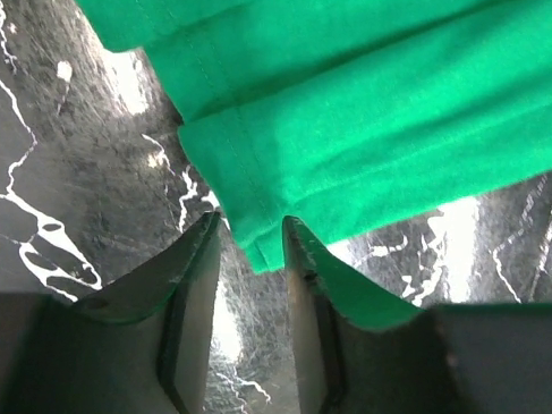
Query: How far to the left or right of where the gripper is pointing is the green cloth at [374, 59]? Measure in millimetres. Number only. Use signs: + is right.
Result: +39
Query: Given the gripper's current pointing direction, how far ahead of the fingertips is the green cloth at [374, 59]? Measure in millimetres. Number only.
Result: 37
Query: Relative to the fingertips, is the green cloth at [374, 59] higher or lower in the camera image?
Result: higher
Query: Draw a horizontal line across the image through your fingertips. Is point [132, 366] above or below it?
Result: below
